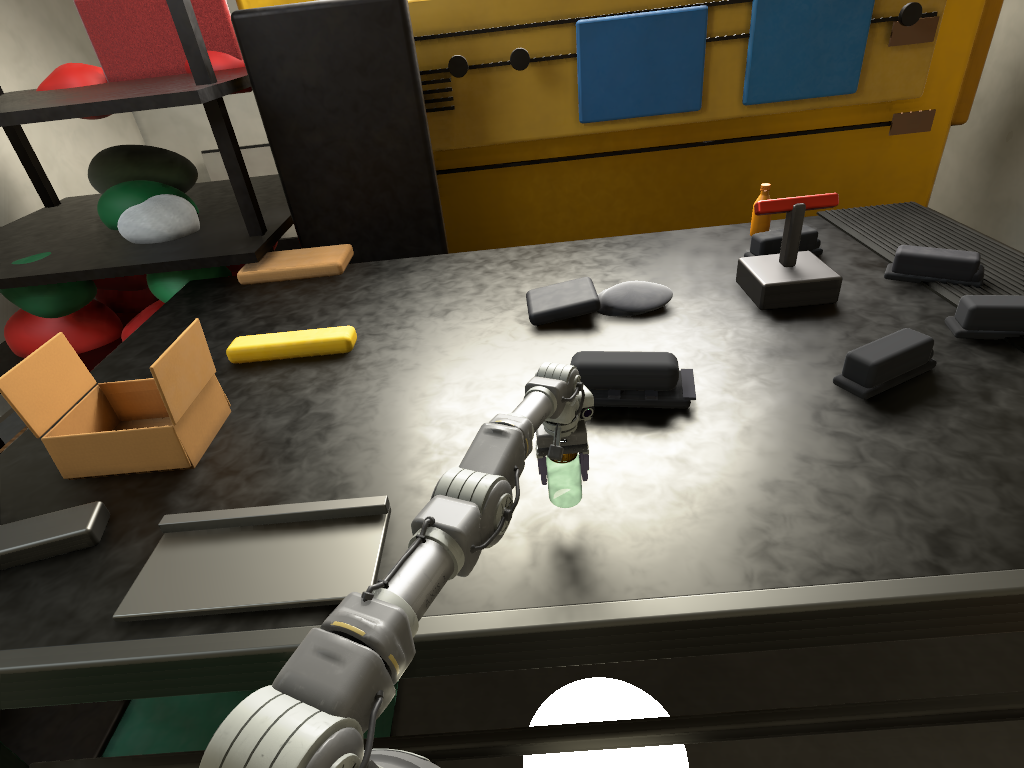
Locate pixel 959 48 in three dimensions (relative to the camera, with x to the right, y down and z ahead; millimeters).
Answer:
(2166, -1624, 2846)

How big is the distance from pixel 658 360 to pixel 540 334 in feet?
1.609

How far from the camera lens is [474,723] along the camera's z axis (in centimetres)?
169.7

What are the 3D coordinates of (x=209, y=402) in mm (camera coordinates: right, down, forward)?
(-788, 48, 1532)

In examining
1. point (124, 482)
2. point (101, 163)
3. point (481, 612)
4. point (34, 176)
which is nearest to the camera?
point (481, 612)

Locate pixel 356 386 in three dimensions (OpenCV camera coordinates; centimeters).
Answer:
(-44.6, 0.7, 168.5)

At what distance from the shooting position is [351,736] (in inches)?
20.63

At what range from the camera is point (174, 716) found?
5.893 feet

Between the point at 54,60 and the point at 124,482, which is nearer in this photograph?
the point at 124,482

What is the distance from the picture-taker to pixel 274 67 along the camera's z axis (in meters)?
2.392

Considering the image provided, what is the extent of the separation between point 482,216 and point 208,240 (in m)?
1.375

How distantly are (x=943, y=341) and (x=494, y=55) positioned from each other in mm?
2231

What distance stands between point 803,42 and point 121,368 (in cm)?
314.9

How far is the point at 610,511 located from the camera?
3.893 feet

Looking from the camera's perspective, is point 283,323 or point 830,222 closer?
point 283,323

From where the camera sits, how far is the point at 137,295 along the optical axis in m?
3.232

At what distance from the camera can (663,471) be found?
1.268 m

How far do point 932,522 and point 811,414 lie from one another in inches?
13.95

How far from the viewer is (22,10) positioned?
3853mm

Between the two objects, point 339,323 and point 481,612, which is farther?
point 339,323

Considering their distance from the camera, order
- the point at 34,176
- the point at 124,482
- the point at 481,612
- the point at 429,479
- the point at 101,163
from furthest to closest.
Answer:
the point at 34,176
the point at 101,163
the point at 124,482
the point at 429,479
the point at 481,612

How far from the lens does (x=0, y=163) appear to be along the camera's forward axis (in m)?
3.579

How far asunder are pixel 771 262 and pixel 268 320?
174.0cm
